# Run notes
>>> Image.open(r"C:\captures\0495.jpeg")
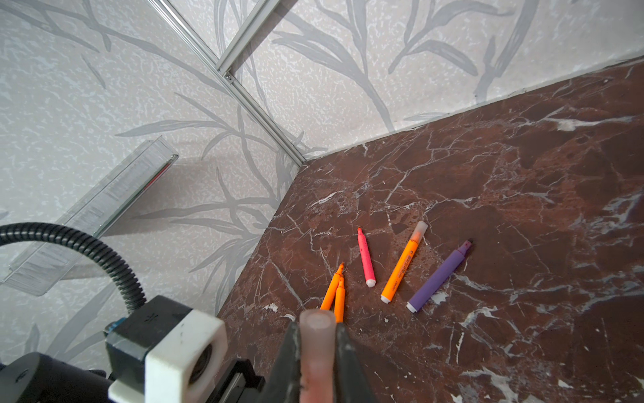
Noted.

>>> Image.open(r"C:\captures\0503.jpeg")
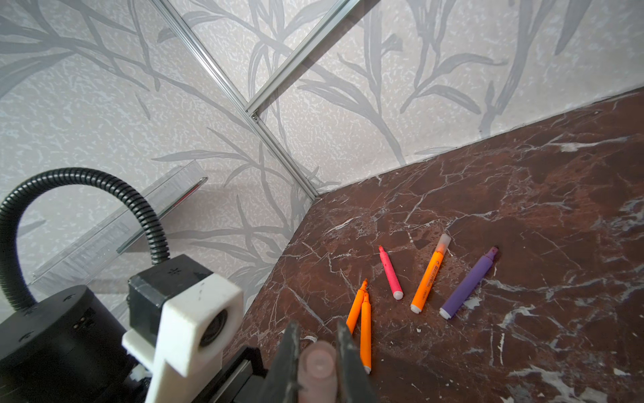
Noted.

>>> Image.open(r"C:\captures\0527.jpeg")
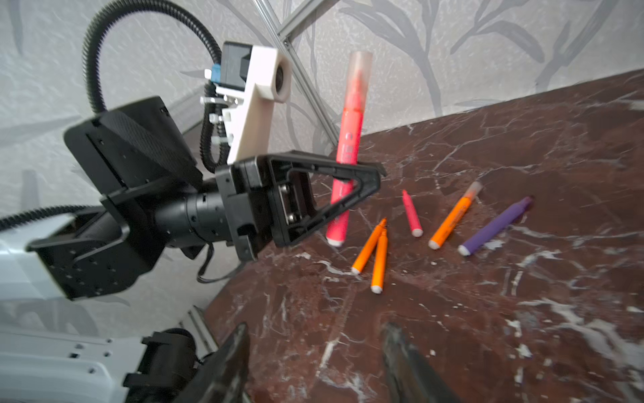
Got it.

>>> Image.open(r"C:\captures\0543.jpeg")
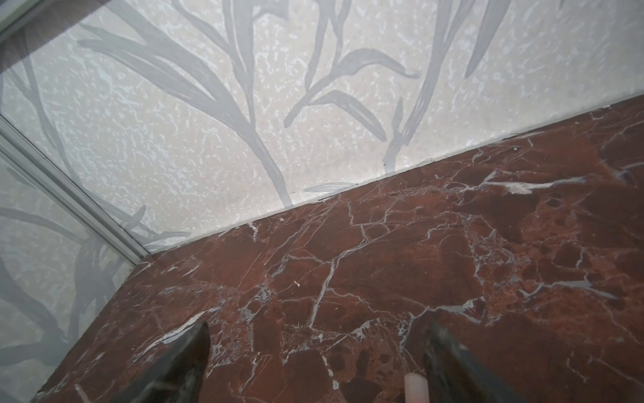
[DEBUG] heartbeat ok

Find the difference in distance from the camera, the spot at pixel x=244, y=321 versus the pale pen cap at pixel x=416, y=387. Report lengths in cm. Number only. 11.4
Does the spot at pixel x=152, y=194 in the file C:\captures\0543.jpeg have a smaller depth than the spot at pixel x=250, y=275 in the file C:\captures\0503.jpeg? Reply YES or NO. YES
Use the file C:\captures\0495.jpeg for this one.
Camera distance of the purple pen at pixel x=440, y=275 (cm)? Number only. 30.2
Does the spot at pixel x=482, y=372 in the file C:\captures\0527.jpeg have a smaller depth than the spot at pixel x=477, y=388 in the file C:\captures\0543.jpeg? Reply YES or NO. NO
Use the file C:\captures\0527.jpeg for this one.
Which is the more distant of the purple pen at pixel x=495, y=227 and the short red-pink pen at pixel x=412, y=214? short red-pink pen
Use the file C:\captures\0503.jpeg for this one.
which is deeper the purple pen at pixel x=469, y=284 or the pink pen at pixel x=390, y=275 pink pen
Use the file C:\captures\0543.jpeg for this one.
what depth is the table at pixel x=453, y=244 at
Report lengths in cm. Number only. 23.9
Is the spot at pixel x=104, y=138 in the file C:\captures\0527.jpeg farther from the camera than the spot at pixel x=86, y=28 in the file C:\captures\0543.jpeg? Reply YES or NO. NO
